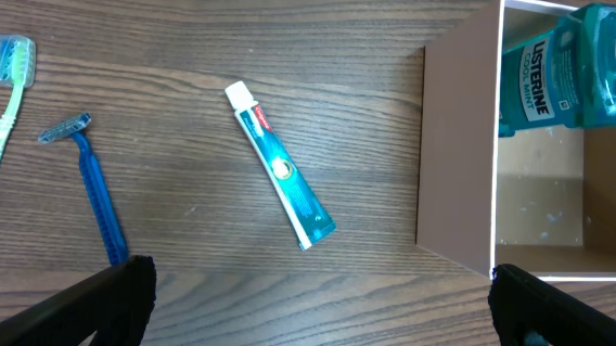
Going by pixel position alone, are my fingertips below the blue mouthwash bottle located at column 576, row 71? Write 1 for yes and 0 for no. 1
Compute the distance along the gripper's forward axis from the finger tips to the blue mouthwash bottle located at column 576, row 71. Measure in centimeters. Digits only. 14.4
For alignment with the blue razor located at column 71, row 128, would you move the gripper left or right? left
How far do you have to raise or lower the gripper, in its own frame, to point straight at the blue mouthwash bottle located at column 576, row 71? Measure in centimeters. 2.3 up
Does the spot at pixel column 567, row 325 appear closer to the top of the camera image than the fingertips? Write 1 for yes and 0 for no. 0
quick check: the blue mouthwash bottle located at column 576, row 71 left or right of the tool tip right
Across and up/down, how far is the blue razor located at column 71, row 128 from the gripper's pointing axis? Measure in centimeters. 17.7 left and 2.2 down
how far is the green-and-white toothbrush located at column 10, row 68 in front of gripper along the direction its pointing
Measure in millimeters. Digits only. 175
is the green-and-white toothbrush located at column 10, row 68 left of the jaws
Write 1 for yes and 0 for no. 1
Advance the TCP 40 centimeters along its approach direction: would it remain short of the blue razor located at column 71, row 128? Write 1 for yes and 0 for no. 0
